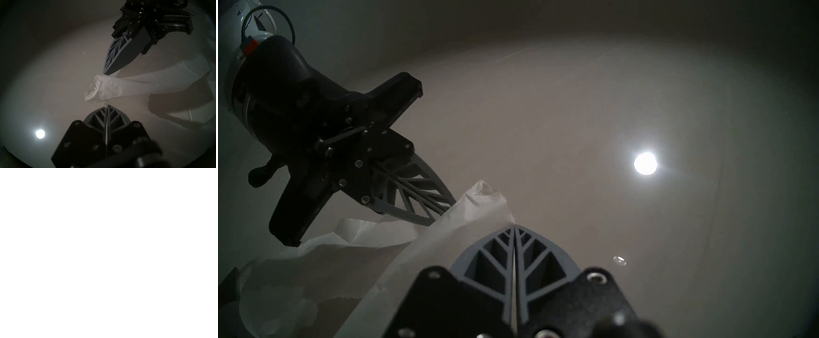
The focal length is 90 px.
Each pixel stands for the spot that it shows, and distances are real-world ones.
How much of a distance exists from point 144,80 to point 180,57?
0.131 meters

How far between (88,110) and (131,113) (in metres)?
0.086

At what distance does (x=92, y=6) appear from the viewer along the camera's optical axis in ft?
2.392

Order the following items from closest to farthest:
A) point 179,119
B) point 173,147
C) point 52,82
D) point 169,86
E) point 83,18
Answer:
point 173,147, point 179,119, point 169,86, point 52,82, point 83,18

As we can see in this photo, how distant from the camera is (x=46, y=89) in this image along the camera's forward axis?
256 millimetres

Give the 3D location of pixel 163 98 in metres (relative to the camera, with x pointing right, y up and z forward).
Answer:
(0.101, -0.026, 0.145)

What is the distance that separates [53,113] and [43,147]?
0.259ft

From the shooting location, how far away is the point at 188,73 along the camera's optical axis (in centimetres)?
16.2

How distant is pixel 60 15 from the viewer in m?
0.764

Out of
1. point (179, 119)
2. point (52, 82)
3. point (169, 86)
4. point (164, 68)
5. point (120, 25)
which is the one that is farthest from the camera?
point (52, 82)

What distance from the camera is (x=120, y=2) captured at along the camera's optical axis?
70.1 centimetres

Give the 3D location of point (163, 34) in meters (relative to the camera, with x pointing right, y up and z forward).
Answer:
(0.085, 0.074, 0.113)

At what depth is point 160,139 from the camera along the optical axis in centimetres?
10.6

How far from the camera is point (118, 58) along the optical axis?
0.115 meters

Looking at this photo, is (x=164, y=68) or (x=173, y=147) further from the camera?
(x=164, y=68)

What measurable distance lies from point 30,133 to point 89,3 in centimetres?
106.7

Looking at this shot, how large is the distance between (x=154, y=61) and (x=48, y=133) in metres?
0.299

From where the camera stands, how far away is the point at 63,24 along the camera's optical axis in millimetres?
849

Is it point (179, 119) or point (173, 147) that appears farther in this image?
point (179, 119)

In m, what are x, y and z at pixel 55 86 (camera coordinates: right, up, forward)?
(-0.166, -0.007, 0.254)

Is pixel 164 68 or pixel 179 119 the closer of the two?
pixel 179 119

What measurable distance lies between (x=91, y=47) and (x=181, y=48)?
34.3cm

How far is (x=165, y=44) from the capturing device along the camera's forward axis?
0.249 metres
